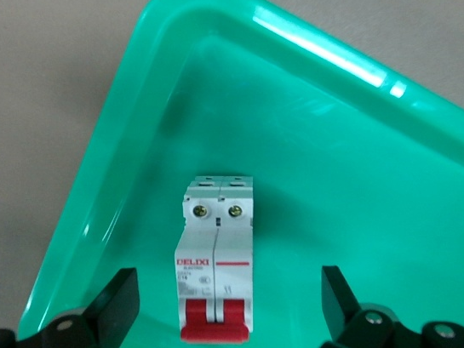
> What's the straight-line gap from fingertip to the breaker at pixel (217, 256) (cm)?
About 2.3 cm straight-line.
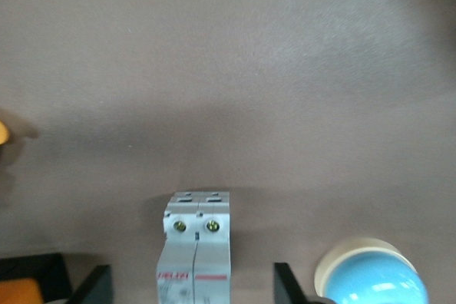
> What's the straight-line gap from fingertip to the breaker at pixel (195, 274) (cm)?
About 2.4 cm straight-line.
